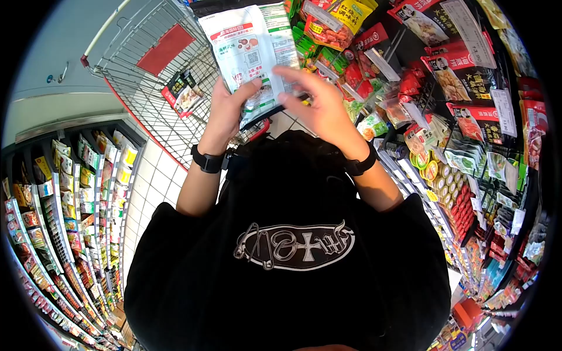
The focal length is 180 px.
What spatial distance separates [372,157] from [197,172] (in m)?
0.303

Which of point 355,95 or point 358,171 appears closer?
point 358,171

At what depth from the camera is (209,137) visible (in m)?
0.268

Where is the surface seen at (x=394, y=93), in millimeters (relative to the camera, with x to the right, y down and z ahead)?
(377, -262, 452)

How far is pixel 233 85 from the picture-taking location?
0.243 meters

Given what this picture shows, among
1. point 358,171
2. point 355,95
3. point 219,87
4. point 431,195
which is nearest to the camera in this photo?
point 219,87

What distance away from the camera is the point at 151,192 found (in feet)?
4.856

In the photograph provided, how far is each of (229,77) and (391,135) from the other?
89.5 centimetres

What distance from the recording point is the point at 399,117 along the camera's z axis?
0.460 m

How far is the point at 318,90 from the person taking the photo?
21.5 centimetres

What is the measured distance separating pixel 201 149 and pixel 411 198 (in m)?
0.395

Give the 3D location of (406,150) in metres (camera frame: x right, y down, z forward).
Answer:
(0.571, -0.107, 0.647)

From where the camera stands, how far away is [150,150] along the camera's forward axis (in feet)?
4.406

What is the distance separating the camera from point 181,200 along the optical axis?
0.327 meters

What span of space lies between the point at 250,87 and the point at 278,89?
2.22 inches

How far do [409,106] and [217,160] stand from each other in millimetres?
469

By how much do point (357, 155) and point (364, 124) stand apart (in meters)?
0.804

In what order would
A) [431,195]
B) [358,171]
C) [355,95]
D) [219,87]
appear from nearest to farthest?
[219,87] → [358,171] → [355,95] → [431,195]

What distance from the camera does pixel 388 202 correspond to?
0.972 feet

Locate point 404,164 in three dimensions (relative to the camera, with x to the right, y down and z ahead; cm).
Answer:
(57.6, -4.7, 67.5)

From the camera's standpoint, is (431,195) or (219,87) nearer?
(219,87)

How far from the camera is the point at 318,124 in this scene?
0.235 m
